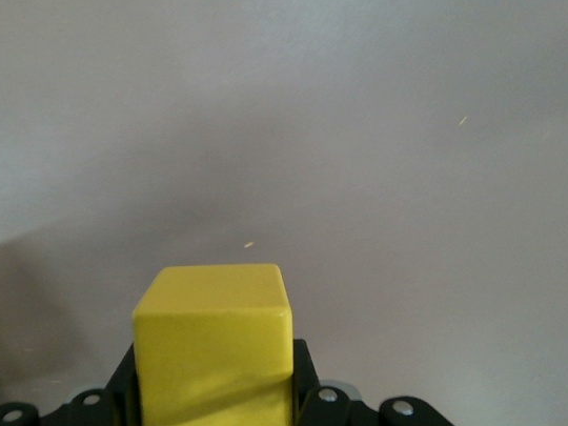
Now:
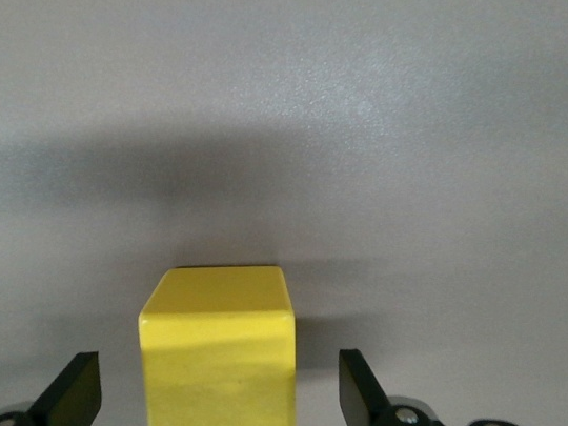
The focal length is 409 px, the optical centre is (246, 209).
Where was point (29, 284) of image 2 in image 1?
[251, 41]
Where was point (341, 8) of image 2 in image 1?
out of view
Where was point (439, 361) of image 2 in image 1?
[449, 18]
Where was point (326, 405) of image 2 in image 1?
[400, 59]
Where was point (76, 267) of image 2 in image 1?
[269, 25]
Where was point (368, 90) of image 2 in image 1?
out of view
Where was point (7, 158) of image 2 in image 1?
out of view
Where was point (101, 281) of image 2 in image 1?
[282, 28]
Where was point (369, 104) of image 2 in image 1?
out of view
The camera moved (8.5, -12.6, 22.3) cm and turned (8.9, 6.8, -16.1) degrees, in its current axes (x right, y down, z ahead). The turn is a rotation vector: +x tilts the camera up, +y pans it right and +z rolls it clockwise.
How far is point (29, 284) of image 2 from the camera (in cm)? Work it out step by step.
In image 1: (251, 41)
Lens distortion: small
With the camera's turn undone = (251, 41) rotated by (-8.9, -6.8, 16.1) degrees = (239, 112)
Shift in x = 239 - 29 = 210 px
Pixels from centre = 239 - 246 = -7 px
Depth = (focal length · move right - pixels from centre · move ahead) / shift = (409 · 8.5 - (-7) · 22.3) / 210 = (3476.5 - (-156.1)) / 210 = 3632.6 / 210 = 17.3 cm
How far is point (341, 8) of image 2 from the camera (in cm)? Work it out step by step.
In image 1: out of view, so can't triangulate
Depth by eye ≈ 15.1 cm
